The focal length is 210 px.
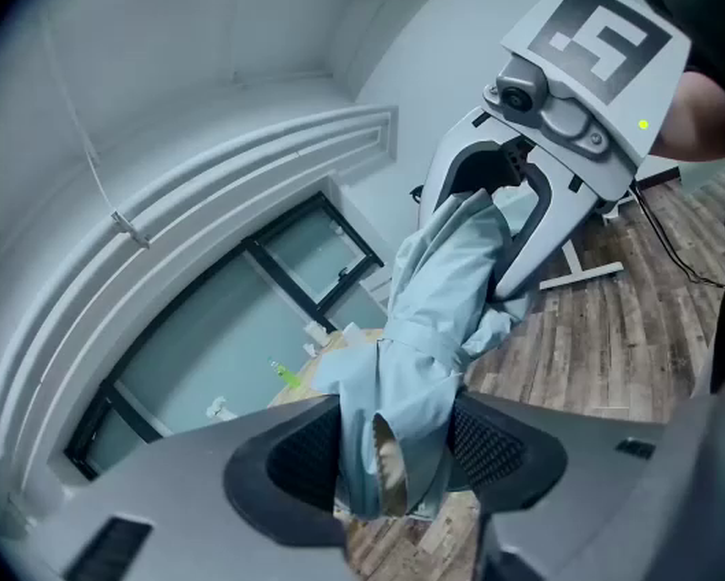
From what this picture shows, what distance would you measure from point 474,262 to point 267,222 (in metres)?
2.006

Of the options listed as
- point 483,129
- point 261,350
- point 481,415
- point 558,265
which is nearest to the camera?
point 481,415

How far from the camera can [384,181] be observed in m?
2.159

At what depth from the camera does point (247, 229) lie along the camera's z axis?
61.11 inches

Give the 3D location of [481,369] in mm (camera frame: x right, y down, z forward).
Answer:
(744, 509, 1130)

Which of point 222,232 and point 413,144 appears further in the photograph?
point 413,144

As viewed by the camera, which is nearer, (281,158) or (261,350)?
(281,158)

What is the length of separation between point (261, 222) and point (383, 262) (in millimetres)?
1254

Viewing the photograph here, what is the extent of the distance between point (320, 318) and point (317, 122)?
1.594 m

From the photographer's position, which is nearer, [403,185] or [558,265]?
[558,265]

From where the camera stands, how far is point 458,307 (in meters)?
0.101

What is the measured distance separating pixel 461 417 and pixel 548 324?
4.561ft

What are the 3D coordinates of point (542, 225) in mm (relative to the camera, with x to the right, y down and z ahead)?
(98, -36, 85)

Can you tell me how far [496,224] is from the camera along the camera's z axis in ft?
0.359

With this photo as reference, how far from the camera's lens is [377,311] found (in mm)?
2147

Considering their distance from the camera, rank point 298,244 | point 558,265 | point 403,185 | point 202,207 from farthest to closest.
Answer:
point 403,185 > point 298,244 > point 202,207 > point 558,265

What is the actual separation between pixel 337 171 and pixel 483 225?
2.149 m

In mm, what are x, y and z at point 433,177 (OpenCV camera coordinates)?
(45, -75, 119)

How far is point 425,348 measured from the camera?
0.311ft

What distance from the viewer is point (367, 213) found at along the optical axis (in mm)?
1922

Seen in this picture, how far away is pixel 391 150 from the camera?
2216mm

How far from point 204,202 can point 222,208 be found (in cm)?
17.7

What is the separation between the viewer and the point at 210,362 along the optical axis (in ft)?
4.747
